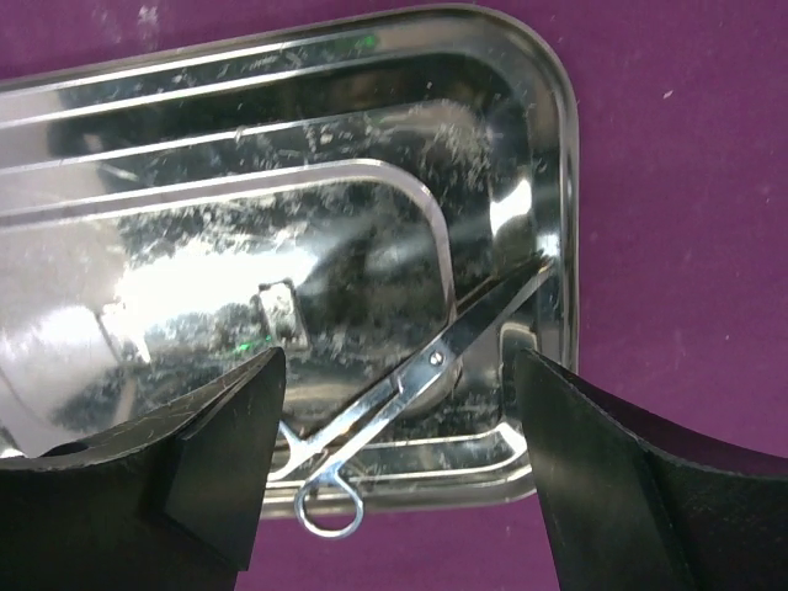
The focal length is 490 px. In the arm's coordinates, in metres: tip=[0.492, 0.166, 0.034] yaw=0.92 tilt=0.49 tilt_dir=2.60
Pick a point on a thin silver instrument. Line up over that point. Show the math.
Thin silver instrument: at (425, 366)
Going straight down, the gripper lands at: (402, 338)
Gap right in the picture: about 0.008 m
Gap up in the picture: about -0.010 m
Picture right, in the arm's axes = (cos(yaw), sin(yaw)) = (cos(0.92), sin(0.92)) = (0.606, 0.796)
Picture up, in the arm's axes = (-sin(yaw), cos(yaw)) = (-0.796, 0.606)
Move = gap right * picture right + gap up * picture up = 0.008 * (0.606, 0.796) + (-0.010) * (-0.796, 0.606) = (0.013, 0.000) m
New position = tip + move = (0.492, 0.166) + (0.013, 0.000) = (0.505, 0.166) m
Length of the move = sqrt(0.013^2 + 0.000^2) = 0.013 m
Lined up before the move (within 0.02 m)? 0.013 < 0.02, so yes
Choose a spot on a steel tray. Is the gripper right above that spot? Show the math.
Steel tray: at (304, 191)
Going straight down, the gripper lands at: (402, 338)
Gap right in the picture: about -0.028 m
Gap up in the picture: about 0.049 m
Picture right, in the arm's axes = (cos(yaw), sin(yaw)) = (cos(0.92), sin(0.92)) = (0.606, 0.796)
Picture up, in the arm's axes = (-sin(yaw), cos(yaw)) = (-0.796, 0.606)
Move = gap right * picture right + gap up * picture up = -0.028 * (0.606, 0.796) + 0.049 * (-0.796, 0.606) = (-0.056, 0.007) m
New position = tip + move = (0.492, 0.166) + (-0.056, 0.007) = (0.436, 0.173) m
Length of the move = sqrt((-0.056)^2 + 0.007^2) = 0.056 m
Lined up (within 0.02 m)? 0.056 >= 0.02, so no
